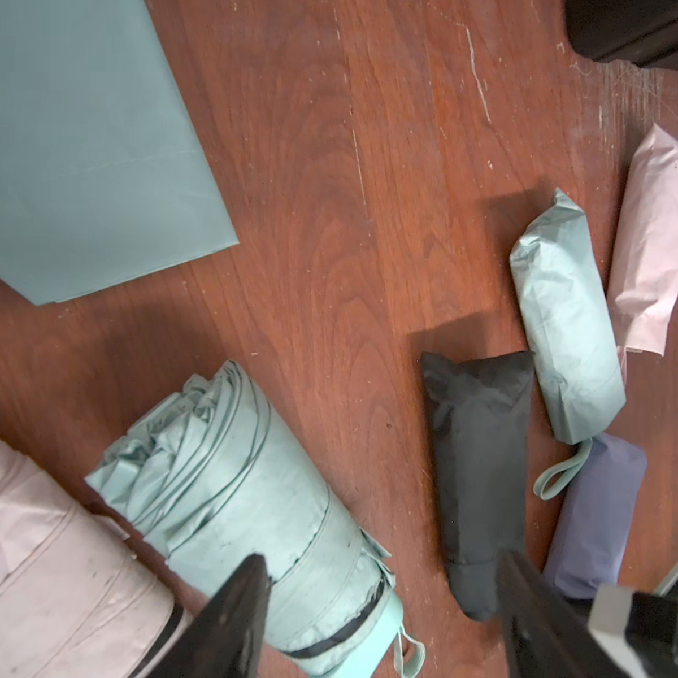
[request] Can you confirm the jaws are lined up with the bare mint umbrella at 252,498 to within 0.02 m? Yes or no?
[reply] no
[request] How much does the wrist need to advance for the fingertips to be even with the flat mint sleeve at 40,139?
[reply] 3.4 in
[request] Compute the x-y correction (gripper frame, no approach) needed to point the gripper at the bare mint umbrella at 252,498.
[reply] left: 2.0 in, then down: 1.0 in
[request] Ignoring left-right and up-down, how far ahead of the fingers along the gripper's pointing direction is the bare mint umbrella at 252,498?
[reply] 1.7 in
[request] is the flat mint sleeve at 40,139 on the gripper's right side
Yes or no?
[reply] no
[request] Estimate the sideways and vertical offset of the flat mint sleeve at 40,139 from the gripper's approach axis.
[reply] left: 4.8 in, then up: 3.5 in
